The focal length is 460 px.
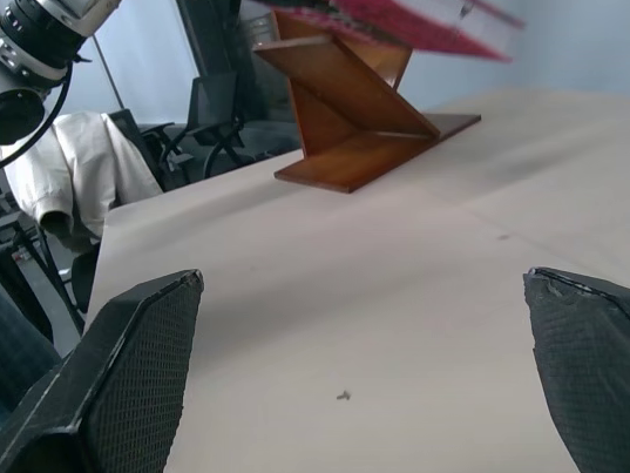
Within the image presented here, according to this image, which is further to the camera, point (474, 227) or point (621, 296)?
point (474, 227)

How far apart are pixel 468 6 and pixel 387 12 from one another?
68mm

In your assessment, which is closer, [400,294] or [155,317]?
[155,317]

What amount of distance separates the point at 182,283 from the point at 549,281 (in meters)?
0.072

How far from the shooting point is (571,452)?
0.080 m

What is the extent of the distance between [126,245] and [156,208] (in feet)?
0.412

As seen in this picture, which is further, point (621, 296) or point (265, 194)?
point (265, 194)

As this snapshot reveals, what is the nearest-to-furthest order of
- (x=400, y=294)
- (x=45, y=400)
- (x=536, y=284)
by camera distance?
(x=45, y=400) < (x=536, y=284) < (x=400, y=294)

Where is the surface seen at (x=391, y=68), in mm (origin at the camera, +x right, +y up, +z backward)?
(99, 218, -599)

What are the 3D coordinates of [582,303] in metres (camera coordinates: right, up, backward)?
(0.045, -0.011, -0.077)

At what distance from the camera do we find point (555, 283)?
0.086 m

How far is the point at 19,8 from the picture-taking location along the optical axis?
388mm

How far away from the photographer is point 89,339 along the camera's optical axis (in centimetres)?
6.8

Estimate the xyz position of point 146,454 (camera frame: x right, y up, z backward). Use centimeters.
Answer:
(-2.6, -3.3, -7.0)

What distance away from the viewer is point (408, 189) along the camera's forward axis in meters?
0.539

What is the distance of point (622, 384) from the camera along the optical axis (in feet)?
0.216

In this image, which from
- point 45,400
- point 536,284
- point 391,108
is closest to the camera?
point 45,400

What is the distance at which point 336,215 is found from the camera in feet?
1.708

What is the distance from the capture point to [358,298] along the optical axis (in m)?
0.363

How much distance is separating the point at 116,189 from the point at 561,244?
1.366 m

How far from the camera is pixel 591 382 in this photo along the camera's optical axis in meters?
0.074

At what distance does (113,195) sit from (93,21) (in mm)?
1094
